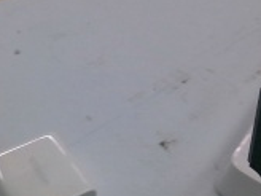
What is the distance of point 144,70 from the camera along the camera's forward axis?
297 millimetres

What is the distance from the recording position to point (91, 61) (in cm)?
29.7

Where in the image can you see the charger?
(45, 190)

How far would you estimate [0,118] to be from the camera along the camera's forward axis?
23.6cm

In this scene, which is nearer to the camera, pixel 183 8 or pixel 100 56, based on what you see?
pixel 100 56

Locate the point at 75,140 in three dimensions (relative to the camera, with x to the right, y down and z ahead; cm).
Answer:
(-3.8, 2.9, 23.2)

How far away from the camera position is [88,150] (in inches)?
8.98

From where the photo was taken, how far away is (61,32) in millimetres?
320

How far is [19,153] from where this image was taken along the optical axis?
189 millimetres

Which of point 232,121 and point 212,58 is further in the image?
point 212,58

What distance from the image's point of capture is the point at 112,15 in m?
0.355

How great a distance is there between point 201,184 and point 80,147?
8.1 centimetres

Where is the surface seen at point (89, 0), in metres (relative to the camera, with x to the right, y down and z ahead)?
(-0.044, -0.104, 0.370)

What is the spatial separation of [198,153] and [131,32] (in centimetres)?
14.5

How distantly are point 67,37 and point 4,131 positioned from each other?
0.121m

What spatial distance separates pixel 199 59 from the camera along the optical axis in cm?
31.8

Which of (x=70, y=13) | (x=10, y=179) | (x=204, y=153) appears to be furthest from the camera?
(x=70, y=13)

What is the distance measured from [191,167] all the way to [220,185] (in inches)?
0.82
